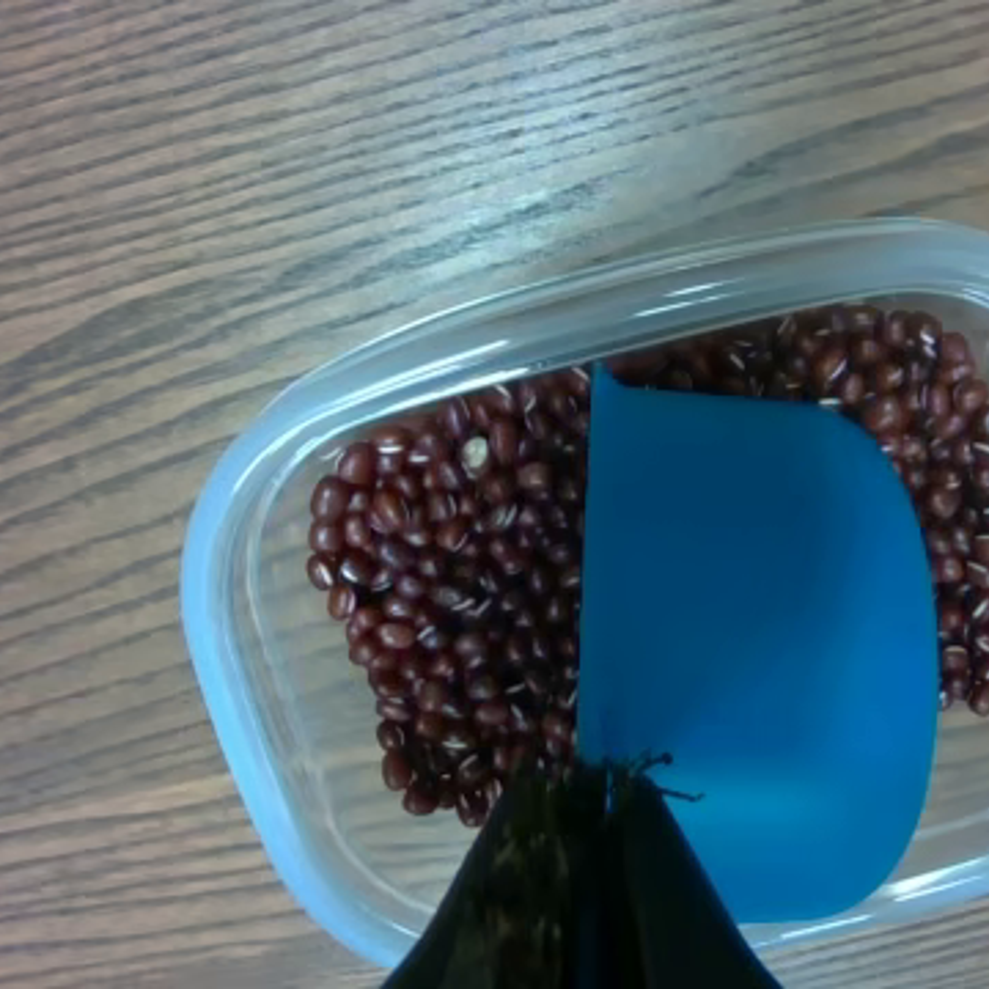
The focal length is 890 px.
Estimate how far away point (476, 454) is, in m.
0.172
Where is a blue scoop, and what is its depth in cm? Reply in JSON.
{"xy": [762, 674], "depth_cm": 10.8}
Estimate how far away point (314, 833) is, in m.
0.155
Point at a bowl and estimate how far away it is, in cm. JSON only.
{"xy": [328, 825], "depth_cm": 15.9}
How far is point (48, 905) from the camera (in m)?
0.239
